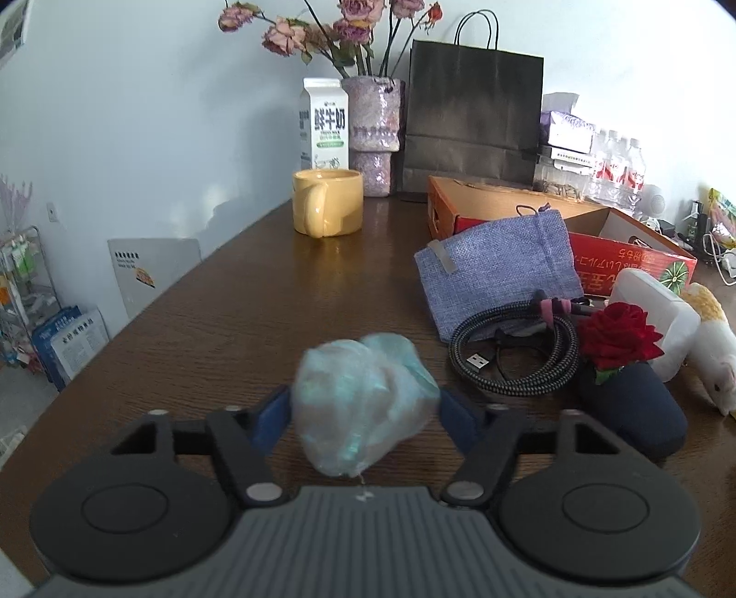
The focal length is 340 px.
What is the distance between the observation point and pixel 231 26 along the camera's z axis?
1.428ft

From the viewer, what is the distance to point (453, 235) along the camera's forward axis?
29.1 centimetres

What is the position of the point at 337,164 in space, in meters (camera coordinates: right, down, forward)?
(-0.050, -0.257, 0.580)

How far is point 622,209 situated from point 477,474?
733 millimetres

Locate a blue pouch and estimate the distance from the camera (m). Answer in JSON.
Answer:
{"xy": [499, 272], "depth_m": 0.265}

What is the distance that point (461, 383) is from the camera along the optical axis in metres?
0.207

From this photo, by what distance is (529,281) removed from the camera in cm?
26.1

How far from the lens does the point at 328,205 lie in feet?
1.345

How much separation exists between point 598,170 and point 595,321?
0.628 metres

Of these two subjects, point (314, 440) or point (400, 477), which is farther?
point (400, 477)

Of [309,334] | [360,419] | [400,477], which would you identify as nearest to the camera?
[360,419]

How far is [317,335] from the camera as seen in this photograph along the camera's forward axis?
0.822 feet

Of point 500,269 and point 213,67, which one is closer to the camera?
point 500,269

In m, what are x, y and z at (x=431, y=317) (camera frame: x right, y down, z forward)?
(0.054, 0.008, 0.276)

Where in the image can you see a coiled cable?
[515, 354]

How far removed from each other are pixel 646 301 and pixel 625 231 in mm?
311

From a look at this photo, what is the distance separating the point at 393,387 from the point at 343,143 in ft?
1.784

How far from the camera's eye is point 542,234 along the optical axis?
0.266 metres

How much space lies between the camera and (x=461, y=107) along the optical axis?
0.540 m
